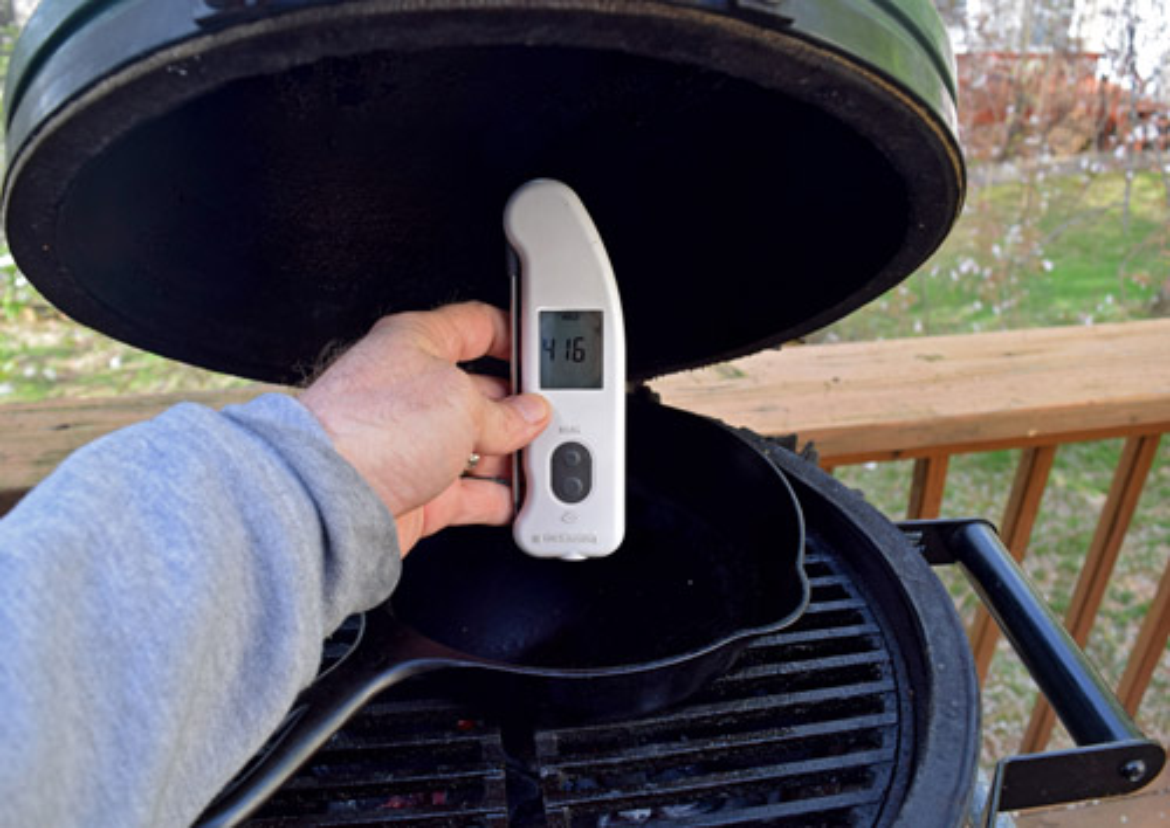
What is the longest measurement of the infrared thermometer (centimetres)? Leave out the unit.
16.8
Determine the physical width of the thermometer lcd display. Answer in centimetres. Leave out the unit.
2.6
Teleop here, how wide is the infrared thermometer so I can set the jaws (centimetres)? Leave out the unit.
4.8
